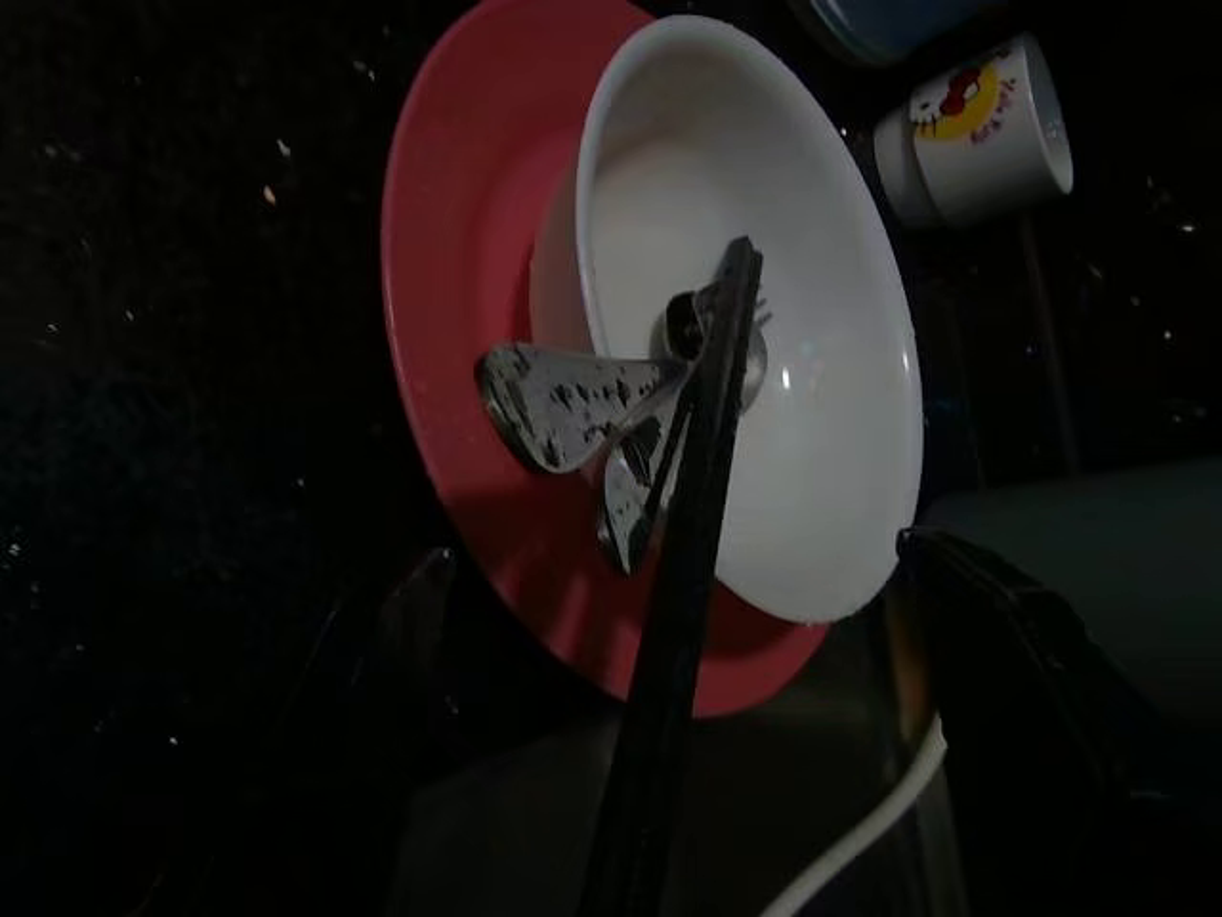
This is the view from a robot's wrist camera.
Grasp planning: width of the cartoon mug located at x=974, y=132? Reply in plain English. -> The true width of the cartoon mug located at x=974, y=132 is 8.0 centimetres.
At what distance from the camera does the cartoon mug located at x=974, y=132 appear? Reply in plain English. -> The camera sees the cartoon mug located at x=974, y=132 at a depth of 39.2 centimetres.
